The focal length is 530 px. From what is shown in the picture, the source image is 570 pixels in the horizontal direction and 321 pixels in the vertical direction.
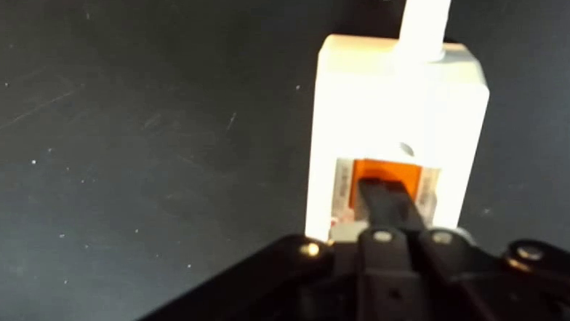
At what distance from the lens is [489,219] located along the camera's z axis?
0.217 meters

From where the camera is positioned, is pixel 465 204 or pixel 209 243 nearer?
pixel 465 204

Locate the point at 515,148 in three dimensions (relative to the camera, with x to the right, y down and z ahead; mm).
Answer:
(86, -4, 200)

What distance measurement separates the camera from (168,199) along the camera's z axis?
232 millimetres

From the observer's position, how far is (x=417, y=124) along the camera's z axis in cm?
16.3

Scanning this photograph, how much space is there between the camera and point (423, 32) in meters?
0.162

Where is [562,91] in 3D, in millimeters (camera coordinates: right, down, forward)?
(97, -24, 186)

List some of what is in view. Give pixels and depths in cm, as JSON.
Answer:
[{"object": "orange button", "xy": [390, 168], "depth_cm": 17.2}]

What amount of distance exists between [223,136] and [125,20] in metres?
0.056

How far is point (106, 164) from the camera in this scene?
226 millimetres

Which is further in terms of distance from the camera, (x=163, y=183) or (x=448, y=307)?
(x=163, y=183)

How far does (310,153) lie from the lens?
21.1 centimetres

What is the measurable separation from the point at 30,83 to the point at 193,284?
0.377 ft

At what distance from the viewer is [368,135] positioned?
16.7cm

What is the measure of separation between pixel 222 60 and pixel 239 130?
0.095ft

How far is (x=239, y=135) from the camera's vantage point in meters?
0.211

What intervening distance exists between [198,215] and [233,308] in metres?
0.138

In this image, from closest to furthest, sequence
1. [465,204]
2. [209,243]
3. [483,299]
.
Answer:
[483,299] → [465,204] → [209,243]
